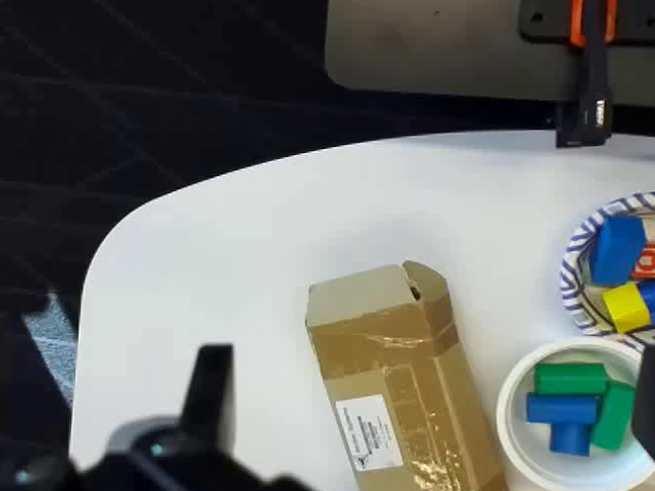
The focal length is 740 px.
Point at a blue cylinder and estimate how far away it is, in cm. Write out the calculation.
Location: (551, 409)
Edges: (526, 407), (596, 410)
Span in pixels = sqrt((596 - 526)**2 + (410 - 407)**2) = 70 px
Actual span ~ 6.4 cm
Distance from the camera = focal length * actual span / span in pixels = 740 * 6.4 / 70 = 67.7 cm
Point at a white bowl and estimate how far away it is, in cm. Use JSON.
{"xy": [599, 475], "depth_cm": 70.5}
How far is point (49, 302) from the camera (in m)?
1.713
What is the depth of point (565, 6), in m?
0.564
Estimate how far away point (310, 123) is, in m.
1.505
